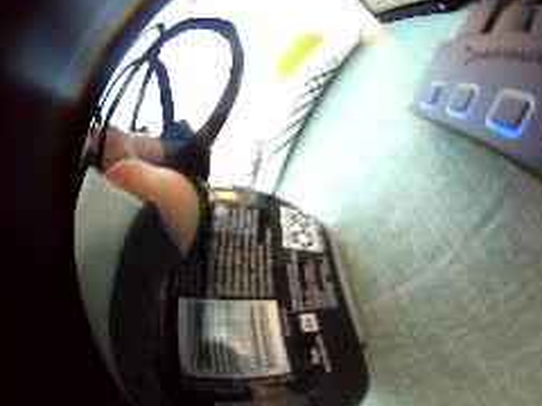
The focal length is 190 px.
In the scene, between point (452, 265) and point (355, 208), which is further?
point (355, 208)

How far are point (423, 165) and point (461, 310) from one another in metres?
0.070

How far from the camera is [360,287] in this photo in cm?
8.7

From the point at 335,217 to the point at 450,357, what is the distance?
4.20 inches

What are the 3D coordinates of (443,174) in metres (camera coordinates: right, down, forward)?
(0.071, -0.014, 0.053)

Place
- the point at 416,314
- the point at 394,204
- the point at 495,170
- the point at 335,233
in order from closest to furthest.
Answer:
the point at 495,170 < the point at 416,314 < the point at 394,204 < the point at 335,233

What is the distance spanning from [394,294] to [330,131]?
0.449 feet

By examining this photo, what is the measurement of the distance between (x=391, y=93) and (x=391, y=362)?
0.541 feet

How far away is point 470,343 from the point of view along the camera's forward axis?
25mm

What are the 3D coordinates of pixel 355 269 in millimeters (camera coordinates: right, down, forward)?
(46, 39, 93)

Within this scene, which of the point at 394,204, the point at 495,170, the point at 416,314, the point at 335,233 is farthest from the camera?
the point at 335,233

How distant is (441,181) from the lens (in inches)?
2.13

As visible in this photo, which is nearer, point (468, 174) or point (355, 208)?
point (468, 174)

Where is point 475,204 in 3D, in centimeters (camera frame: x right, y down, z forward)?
(7.3, -0.1, 3.8)

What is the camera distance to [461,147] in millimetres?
45

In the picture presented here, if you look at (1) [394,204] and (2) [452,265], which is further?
(1) [394,204]

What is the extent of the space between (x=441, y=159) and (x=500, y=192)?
3.2cm

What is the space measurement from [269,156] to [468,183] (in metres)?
0.201

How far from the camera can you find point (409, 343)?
51 mm

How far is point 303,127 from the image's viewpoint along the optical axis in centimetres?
21.4

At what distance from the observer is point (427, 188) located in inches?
2.38

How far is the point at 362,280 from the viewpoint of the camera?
8.7cm

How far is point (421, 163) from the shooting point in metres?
0.065
